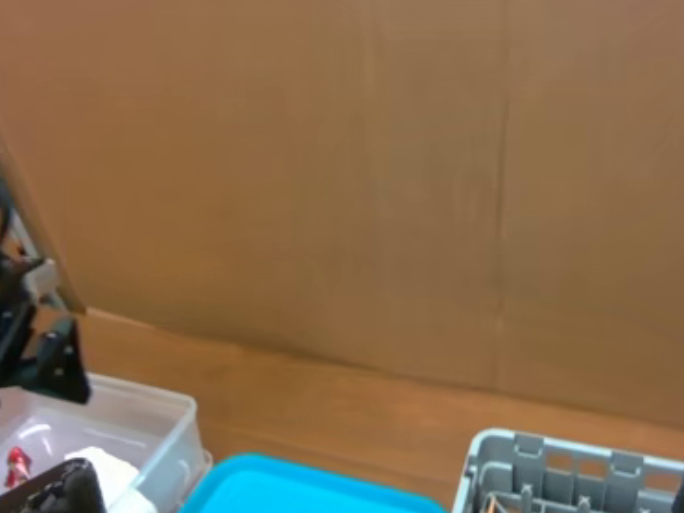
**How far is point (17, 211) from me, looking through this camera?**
approximately 106.8 centimetres

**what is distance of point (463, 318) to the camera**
approximately 76.1 centimetres

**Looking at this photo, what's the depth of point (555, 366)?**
approximately 73.7 centimetres

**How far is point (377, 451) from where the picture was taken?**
approximately 74.2 centimetres

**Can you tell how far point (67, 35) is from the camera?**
approximately 80.7 centimetres

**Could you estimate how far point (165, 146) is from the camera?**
approximately 83.5 centimetres

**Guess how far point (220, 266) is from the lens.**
approximately 91.2 centimetres

